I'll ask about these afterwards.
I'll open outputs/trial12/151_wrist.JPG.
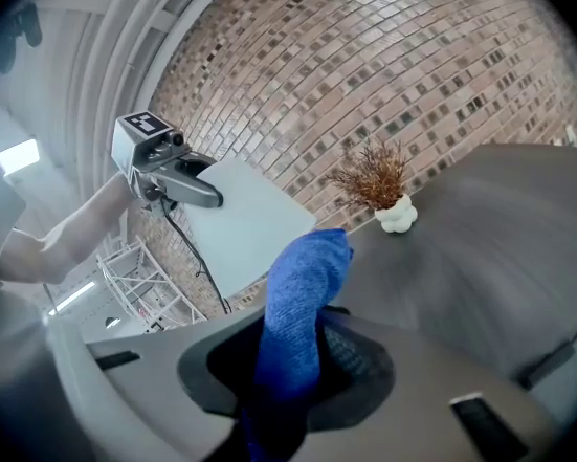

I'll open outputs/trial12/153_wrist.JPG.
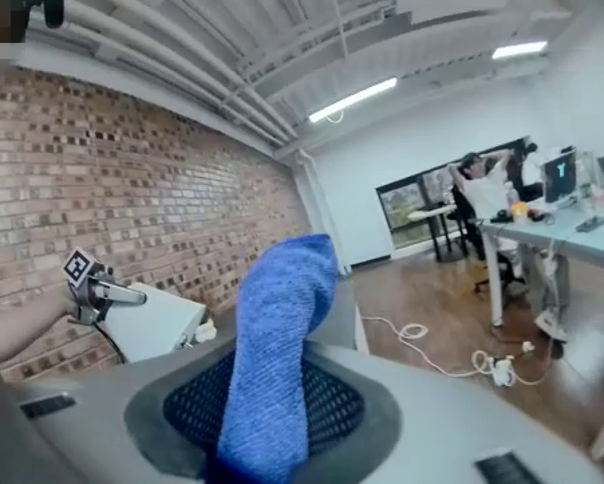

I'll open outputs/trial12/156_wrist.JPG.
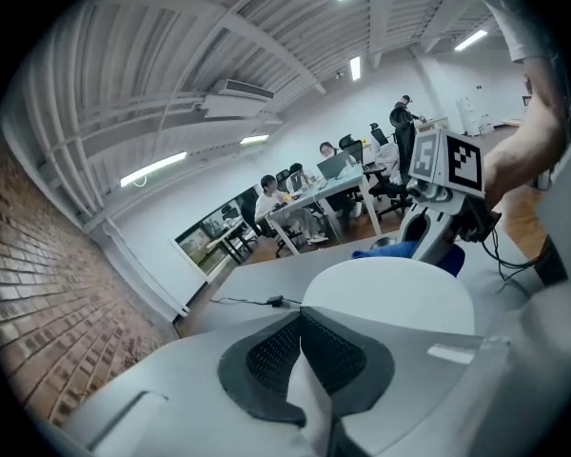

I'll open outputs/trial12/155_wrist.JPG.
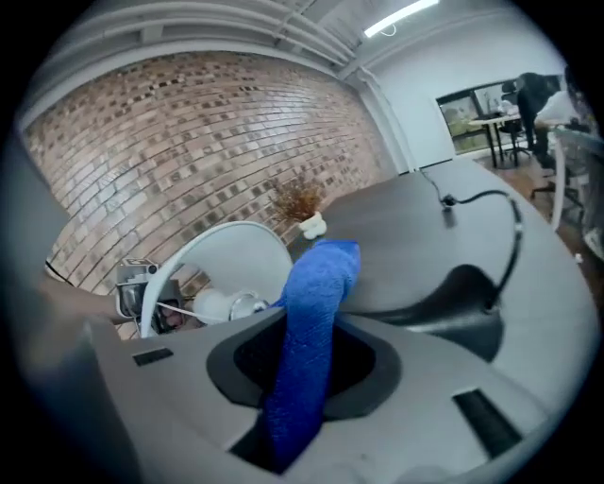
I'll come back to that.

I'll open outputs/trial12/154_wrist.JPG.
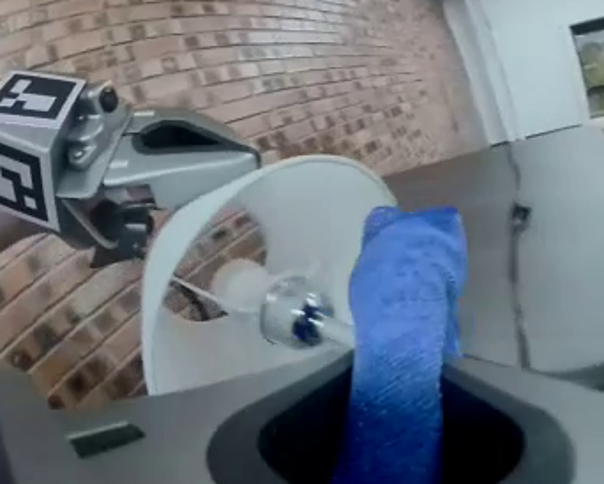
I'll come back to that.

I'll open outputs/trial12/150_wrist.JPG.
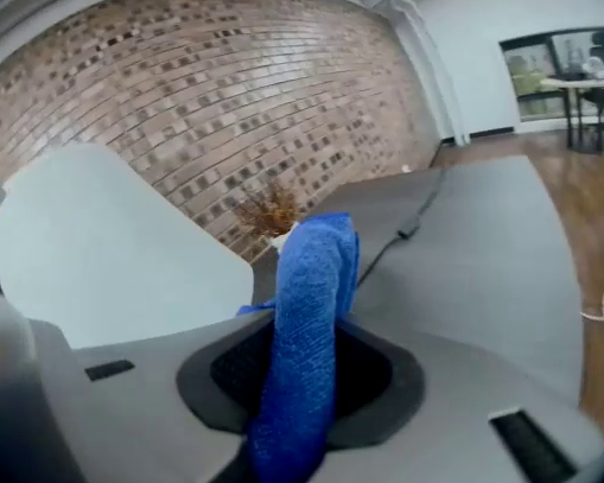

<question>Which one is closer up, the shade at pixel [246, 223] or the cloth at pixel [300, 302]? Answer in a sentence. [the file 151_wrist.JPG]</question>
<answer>Between the cloth at pixel [300, 302] and the shade at pixel [246, 223], the nearer to the camera turns out to be the cloth.</answer>
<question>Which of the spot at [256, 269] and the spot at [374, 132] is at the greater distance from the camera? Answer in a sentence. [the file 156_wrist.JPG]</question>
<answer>Depth comparison of the spot at [256, 269] and the spot at [374, 132]: the farther is the spot at [374, 132].</answer>
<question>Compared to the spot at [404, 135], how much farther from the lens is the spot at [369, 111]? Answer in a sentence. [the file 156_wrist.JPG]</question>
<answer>How much farther the spot at [369, 111] is than the spot at [404, 135] from the camera: 1.890 m.</answer>
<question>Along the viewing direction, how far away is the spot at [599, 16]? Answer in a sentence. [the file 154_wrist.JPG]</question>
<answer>The spot at [599, 16] sits 1.065 m from the camera.</answer>
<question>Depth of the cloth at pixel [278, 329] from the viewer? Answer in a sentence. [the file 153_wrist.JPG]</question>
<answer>The z-distance from the camera to the cloth at pixel [278, 329] is 0.085 m.</answer>
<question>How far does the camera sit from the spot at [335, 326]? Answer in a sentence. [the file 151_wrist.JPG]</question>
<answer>Measured from the camera, the spot at [335, 326] is 0.077 m away.</answer>
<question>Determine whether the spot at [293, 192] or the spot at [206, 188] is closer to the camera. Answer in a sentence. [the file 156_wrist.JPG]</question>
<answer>The spot at [293, 192] and the spot at [206, 188] differ in depth, and the closer of them is the spot at [293, 192].</answer>
